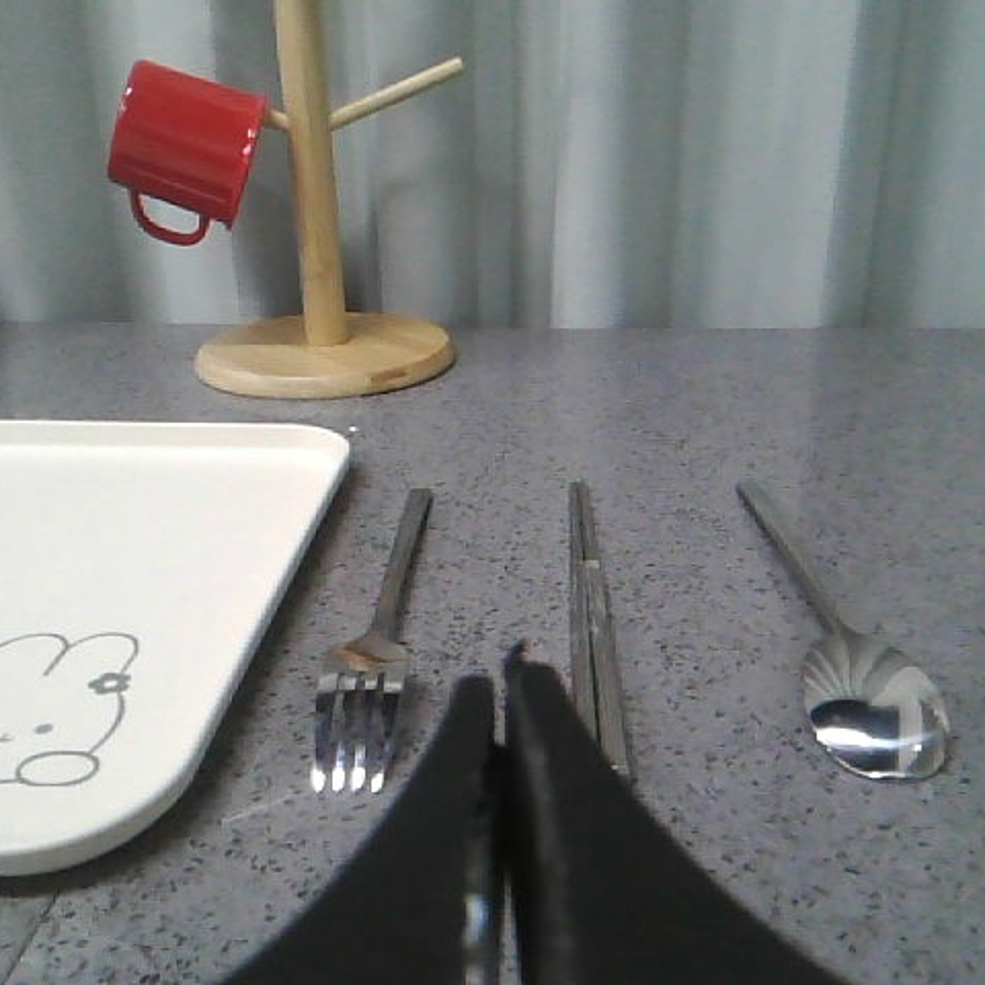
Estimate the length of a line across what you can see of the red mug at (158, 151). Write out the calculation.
Physical size ~ 6.7 cm
Endpoints: (111, 137), (245, 178)
Apparent size = sqrt((245 - 111)**2 + (178 - 137)**2) = 140 px
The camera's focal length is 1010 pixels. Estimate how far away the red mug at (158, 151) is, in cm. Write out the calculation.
Distance from the camera = focal length * physical size / apparent size = 1010 * 6.7 / 140 = 48.3 cm
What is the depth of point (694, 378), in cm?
56.2
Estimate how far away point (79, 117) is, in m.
0.66
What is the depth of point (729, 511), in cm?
40.2
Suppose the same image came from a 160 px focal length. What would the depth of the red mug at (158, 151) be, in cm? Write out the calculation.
Distance from the camera = focal length * physical size / apparent size = 160 * 6.7 / 140 = 7.7 cm
